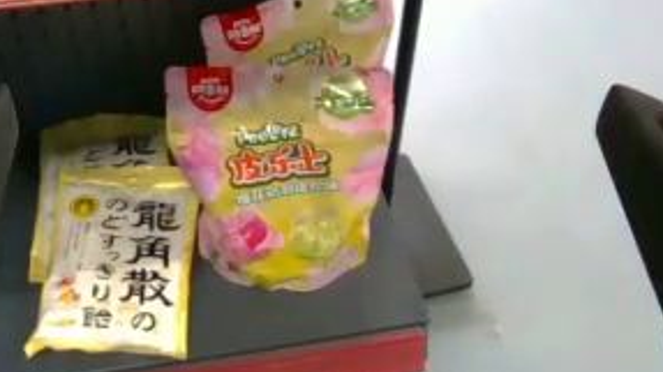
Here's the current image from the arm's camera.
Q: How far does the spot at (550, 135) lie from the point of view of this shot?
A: 61.4 inches
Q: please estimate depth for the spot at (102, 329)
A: 24.5 inches
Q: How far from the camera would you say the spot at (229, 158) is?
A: 23.5 inches
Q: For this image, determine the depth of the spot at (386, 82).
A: 23.0 inches
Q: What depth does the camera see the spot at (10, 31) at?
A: 26.9 inches
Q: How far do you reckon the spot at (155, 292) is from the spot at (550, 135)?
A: 43.2 inches
